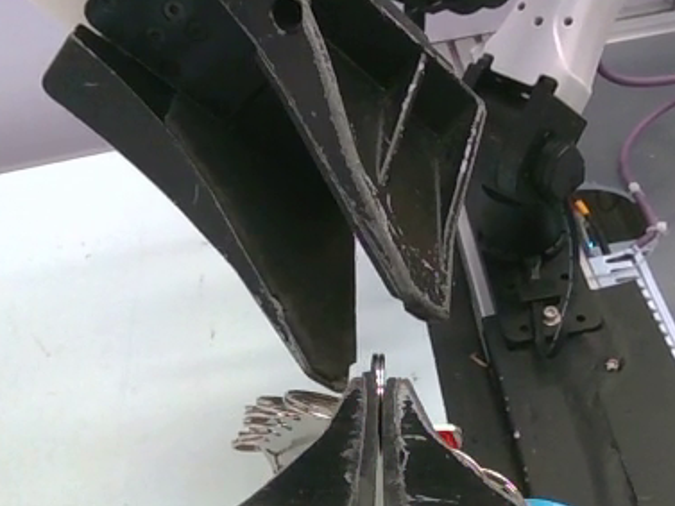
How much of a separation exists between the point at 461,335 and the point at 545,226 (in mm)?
99

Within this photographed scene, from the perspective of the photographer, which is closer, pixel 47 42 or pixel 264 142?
pixel 264 142

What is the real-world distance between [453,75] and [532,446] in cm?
29.4

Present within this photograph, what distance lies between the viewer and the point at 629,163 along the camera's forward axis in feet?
1.940

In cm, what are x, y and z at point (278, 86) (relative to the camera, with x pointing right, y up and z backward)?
(-1.4, 3.9, -17.1)

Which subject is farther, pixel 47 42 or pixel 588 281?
pixel 47 42

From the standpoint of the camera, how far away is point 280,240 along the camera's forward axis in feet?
0.655

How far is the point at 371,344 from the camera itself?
1.687 feet

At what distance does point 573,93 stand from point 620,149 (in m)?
0.198

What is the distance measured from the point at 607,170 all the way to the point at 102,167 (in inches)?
19.49

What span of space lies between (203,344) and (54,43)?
39.8cm

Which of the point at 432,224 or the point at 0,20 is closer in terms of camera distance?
the point at 432,224

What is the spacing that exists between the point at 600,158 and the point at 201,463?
413 millimetres

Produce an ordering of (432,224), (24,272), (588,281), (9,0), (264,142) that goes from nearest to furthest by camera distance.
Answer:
1. (432,224)
2. (264,142)
3. (588,281)
4. (24,272)
5. (9,0)

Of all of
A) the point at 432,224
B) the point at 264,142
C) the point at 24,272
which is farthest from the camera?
the point at 24,272

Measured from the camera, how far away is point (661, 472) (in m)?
0.394

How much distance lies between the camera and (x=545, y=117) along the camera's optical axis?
42.9 centimetres

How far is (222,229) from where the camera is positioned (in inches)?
7.65

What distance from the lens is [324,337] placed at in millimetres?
186

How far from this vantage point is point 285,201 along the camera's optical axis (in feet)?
0.699

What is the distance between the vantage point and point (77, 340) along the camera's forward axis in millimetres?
576

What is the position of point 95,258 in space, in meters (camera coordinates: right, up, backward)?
(-0.216, -0.006, -0.644)

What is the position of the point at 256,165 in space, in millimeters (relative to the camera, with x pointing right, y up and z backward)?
(-24, 26, -215)
